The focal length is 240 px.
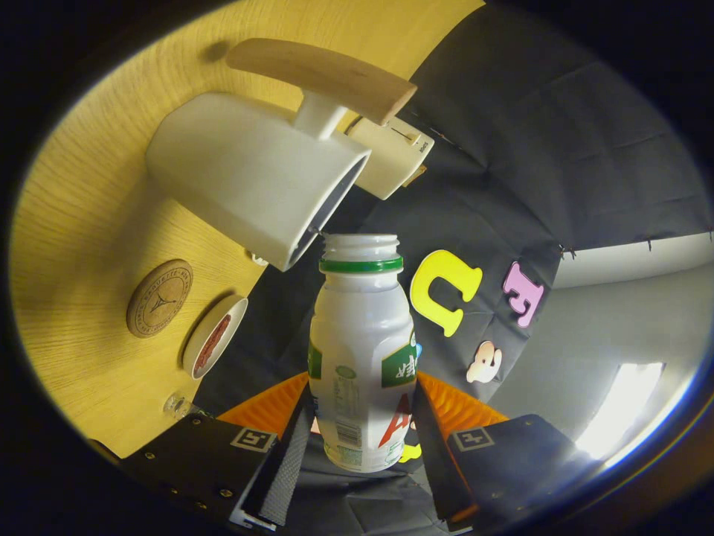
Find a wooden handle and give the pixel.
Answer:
(323,71)

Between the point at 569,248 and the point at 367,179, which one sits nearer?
the point at 367,179

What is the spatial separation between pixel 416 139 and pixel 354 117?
0.149 metres

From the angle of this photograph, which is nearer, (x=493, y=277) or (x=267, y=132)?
(x=267, y=132)

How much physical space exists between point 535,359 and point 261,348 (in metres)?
1.942

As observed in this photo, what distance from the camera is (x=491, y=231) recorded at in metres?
1.111

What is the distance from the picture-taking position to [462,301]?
100.3 cm

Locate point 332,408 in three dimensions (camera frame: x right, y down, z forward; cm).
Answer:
(-1.3, 8.0, 10.3)

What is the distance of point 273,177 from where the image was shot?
0.079 m

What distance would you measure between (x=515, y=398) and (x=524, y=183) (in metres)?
1.637

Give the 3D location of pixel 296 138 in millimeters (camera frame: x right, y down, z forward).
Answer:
(-23, -56, 79)

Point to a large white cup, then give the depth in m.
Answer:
(249,175), 0.079 m

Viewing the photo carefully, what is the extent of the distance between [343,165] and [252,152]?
36mm

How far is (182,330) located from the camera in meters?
0.249

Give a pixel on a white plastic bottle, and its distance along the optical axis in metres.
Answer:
(361, 349), 0.097 metres

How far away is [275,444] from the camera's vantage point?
0.201 feet

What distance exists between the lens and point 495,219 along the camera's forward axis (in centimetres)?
112.0

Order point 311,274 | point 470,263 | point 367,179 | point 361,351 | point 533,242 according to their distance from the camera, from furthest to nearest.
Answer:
point 533,242 > point 470,263 > point 311,274 > point 367,179 > point 361,351

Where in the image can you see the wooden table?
[85, 224]

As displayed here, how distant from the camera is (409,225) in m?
0.953

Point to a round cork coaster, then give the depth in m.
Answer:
[158, 297], 0.157 m

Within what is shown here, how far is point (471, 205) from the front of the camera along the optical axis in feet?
3.517
